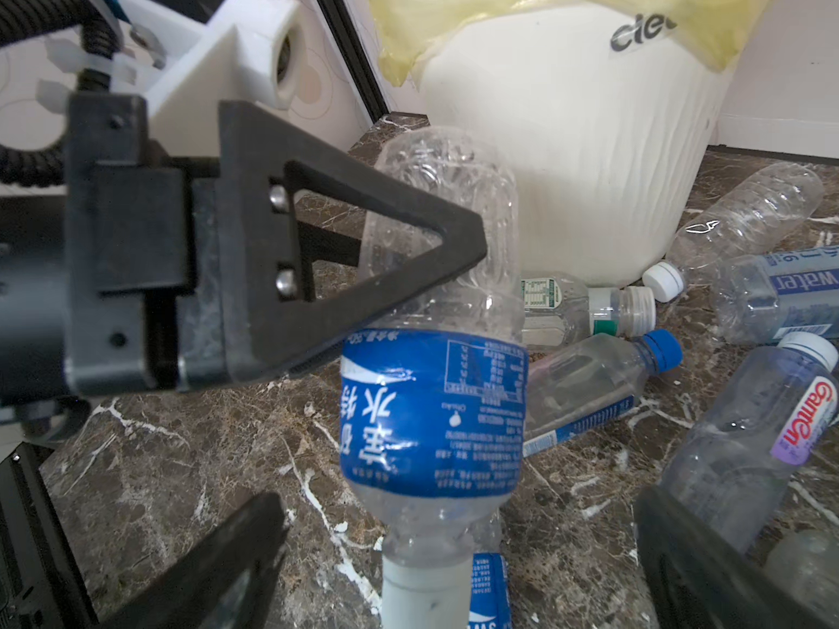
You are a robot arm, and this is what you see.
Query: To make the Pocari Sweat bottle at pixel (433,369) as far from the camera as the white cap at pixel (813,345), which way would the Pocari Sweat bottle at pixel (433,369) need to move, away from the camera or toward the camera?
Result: away from the camera
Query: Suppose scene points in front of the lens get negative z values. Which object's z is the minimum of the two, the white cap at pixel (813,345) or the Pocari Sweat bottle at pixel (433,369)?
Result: the white cap
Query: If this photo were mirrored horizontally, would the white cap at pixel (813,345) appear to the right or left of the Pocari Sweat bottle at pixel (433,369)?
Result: left
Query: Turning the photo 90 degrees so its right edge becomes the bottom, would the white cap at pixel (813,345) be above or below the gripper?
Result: below
